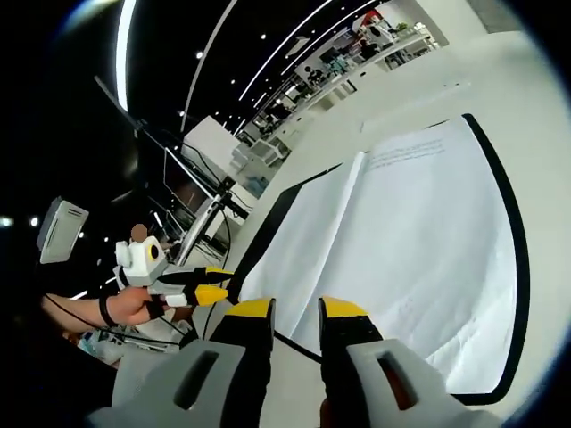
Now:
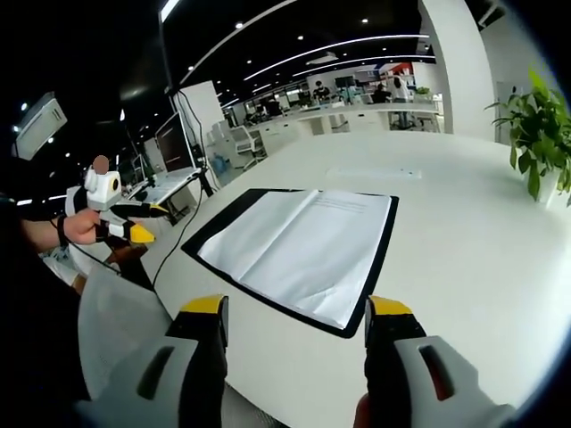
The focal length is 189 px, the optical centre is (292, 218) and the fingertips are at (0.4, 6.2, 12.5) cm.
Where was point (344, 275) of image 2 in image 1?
[483, 284]
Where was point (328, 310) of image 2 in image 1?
[470, 374]
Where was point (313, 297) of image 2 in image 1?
[435, 356]
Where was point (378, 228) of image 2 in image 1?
[481, 160]
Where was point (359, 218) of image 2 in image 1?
[444, 158]
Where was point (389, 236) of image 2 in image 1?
[501, 167]
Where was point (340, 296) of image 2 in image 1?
[486, 334]
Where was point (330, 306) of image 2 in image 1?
[472, 363]
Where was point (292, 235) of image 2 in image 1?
[355, 230]
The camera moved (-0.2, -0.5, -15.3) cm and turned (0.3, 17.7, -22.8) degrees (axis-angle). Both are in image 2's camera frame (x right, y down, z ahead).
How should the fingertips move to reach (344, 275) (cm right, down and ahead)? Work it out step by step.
Match in image 1: (483, 284)
Lens distortion: too large to triangulate
Depth: about 24.7 cm
Right of the camera: about 7.2 cm
Down from the camera: about 8.0 cm
From the fingertips = (right, down, depth) - fingertips = (7.2, 8.0, 24.7) - (0.4, 6.2, 12.5) = (6.8, 1.8, 12.2) cm
Between the fingers? no
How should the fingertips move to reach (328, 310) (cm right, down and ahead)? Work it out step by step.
Match in image 1: (470, 374)
Lens distortion: too large to triangulate
Depth: about 20.9 cm
Right of the camera: about 4.4 cm
Down from the camera: about 11.4 cm
From the fingertips = (right, down, depth) - fingertips = (4.4, 11.4, 20.9) - (0.4, 6.2, 12.5) = (4.0, 5.2, 8.4) cm
Between the fingers? no
